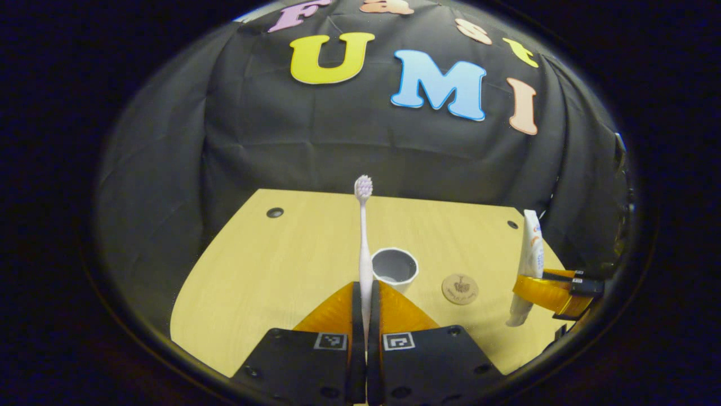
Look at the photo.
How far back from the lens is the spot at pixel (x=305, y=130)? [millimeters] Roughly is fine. 614 mm
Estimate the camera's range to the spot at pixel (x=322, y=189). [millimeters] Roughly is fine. 757 mm
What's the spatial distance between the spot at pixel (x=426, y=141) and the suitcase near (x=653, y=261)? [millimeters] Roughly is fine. The camera can't see the suitcase from here.
